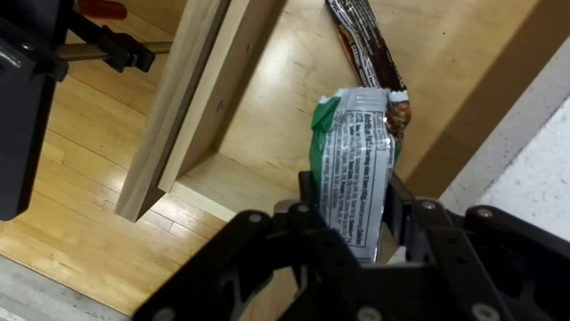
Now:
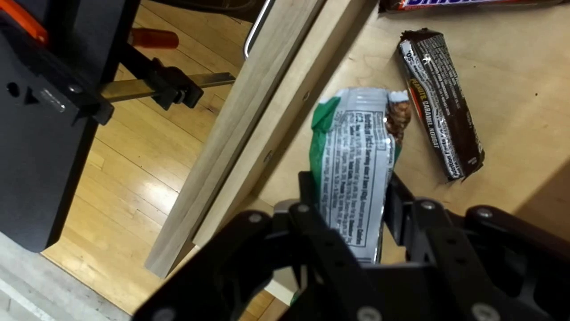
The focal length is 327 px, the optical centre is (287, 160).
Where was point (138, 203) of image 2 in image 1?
[106, 194]
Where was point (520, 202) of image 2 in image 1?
[441, 129]
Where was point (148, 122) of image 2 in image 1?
[107, 110]
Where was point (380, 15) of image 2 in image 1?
out of view
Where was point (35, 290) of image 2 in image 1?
[5, 295]
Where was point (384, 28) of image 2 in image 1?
out of view
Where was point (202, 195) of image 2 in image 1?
[160, 137]
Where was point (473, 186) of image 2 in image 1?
hidden
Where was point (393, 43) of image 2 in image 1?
out of view
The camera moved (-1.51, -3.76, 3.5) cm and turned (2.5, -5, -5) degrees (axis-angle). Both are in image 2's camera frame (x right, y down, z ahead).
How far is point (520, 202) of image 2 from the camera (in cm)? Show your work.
Match in image 1: (441, 129)
Lens distortion: small
Corrected for the turn = (441, 129) rotated by (-2.5, 5, 5) degrees = (479, 158)
Disparity in y = 158 - 202 = -44 px
Pixels from centre = 158 - 160 = -2 px
Depth = (focal length · move down - pixels from centre · move ahead) / disparity = (327 · (-3.76) - (-2) · 3.5) / (-44) = (-1229.52 - (-7)) / (-44) = -1222.52 / (-44) = 27.8 cm
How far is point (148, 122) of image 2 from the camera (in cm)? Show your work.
Match in image 1: (107, 110)
Lens distortion: small
Corrected for the turn = (107, 110) rotated by (-2.5, 5, 5) degrees = (148, 113)
Disparity in y = 113 - 122 = -9 px, too small to triangulate
Depth ≈ 115.5 cm
